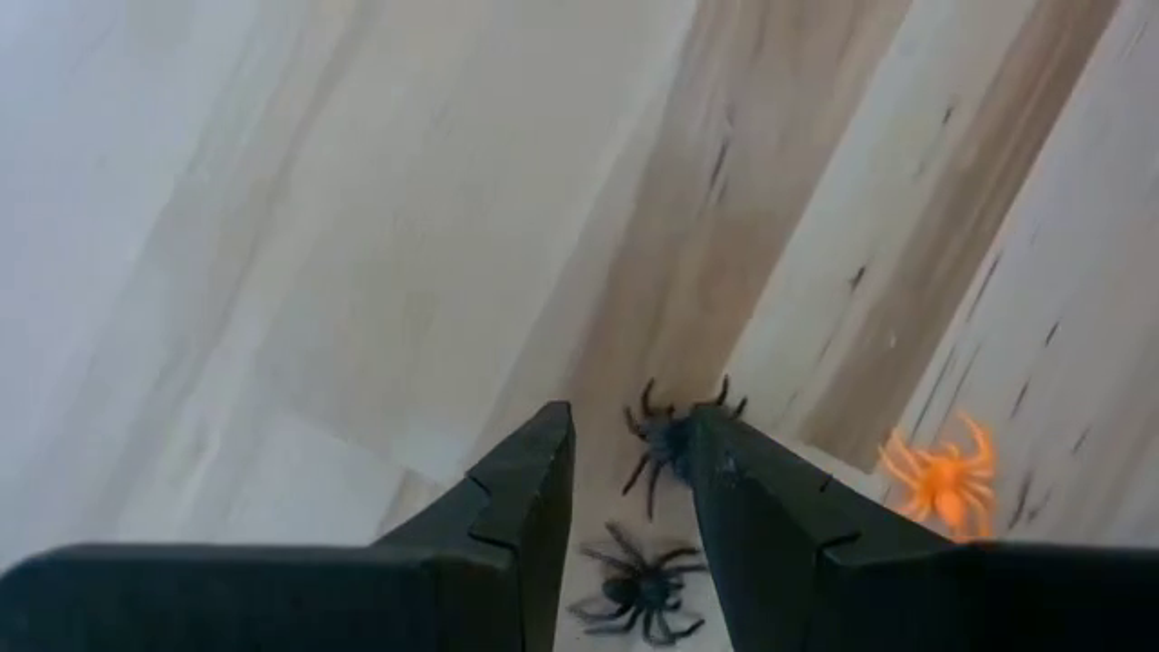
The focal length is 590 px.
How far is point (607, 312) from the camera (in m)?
0.135
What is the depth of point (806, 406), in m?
0.138
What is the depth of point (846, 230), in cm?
13.6
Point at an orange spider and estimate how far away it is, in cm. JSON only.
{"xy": [942, 475], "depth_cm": 14.0}
